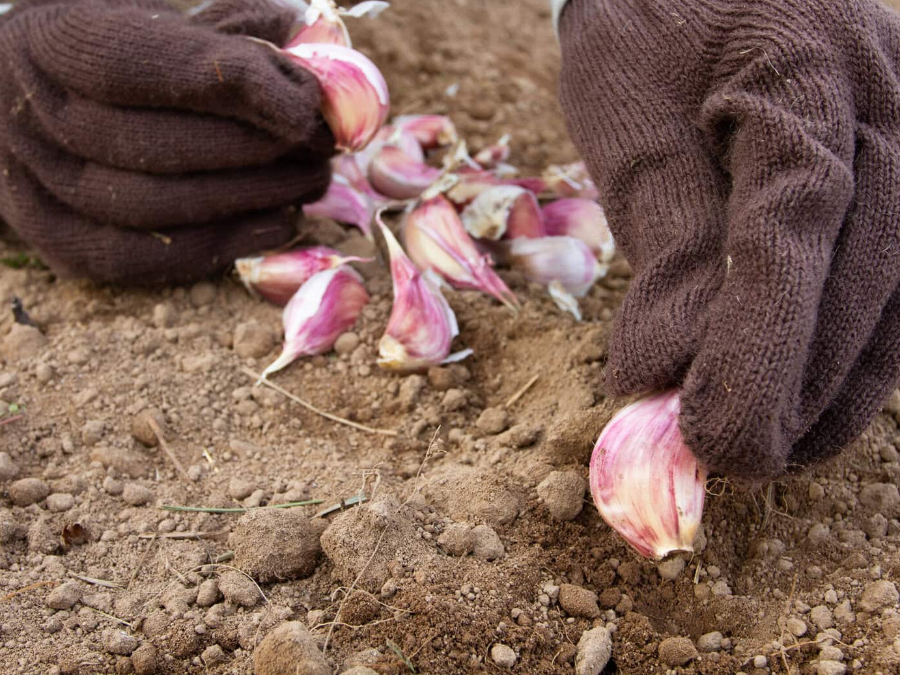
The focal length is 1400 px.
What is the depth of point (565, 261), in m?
0.422
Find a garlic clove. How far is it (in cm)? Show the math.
Location: (648, 477)
Edge pixels: (636, 401), (661, 558)
Size in pixels = √((661 - 636)² + (558 - 401)²) = 159 px
Real size ≈ 3.6 cm
Distance = focal length · real size / size in pixels = 1400 · 3.6 / 159 = 31.7 cm
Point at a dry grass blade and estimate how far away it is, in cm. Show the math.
Location: (314, 407)
Edge pixels: (241, 370), (393, 436)
Size in pixels = √((393 - 241)² + (436 - 370)²) = 166 px
Real size ≈ 4.7 cm
Distance = focal length · real size / size in pixels = 1400 · 4.7 / 166 = 39.6 cm
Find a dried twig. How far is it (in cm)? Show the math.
Location: (243, 508)
Edge pixels: (159, 508), (323, 502)
Size in pixels = √((323 - 159)² + (508 - 502)²) = 164 px
Real size ≈ 4.1 cm
Distance = focal length · real size / size in pixels = 1400 · 4.1 / 164 = 35.0 cm
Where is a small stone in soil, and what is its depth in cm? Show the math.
Location: (276, 544)
Edge pixels: (229, 538), (322, 551)
Size in pixels = √((322 - 229)² + (551 - 538)²) = 94 px
Real size ≈ 2.2 cm
Distance = focal length · real size / size in pixels = 1400 · 2.2 / 94 = 32.8 cm
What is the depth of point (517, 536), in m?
0.338
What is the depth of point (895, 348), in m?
0.320
